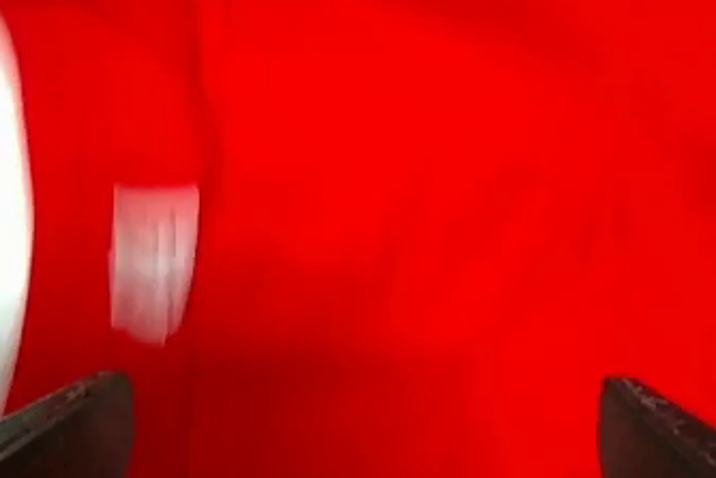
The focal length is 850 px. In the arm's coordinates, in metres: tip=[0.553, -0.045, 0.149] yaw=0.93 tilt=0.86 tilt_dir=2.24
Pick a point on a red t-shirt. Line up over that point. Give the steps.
Red t-shirt: at (519, 140)
Going straight down, the gripper lands at: (264, 329)
Error right in the image ≈ 0.090 m
Error up in the image ≈ 0.063 m
Image right, in the arm's axes = (cos(yaw), sin(yaw)) = (cos(0.93), sin(0.93)) = (0.598, 0.802)
Image up, in the arm's axes = (-sin(yaw), cos(yaw)) = (-0.802, 0.598)
Move = error right * image right + error up * image up = 0.090 * (0.598, 0.802) + 0.063 * (-0.802, 0.598) = (0.003, 0.110) m
Target = tip + move = (0.553, -0.045) + (0.003, 0.110) = (0.556, 0.065) m
Length of the move = sqrt(0.003^2 + 0.110^2) = 0.110 m
Lined up already (within 0.02 m)? 0.110 >= 0.02, so no
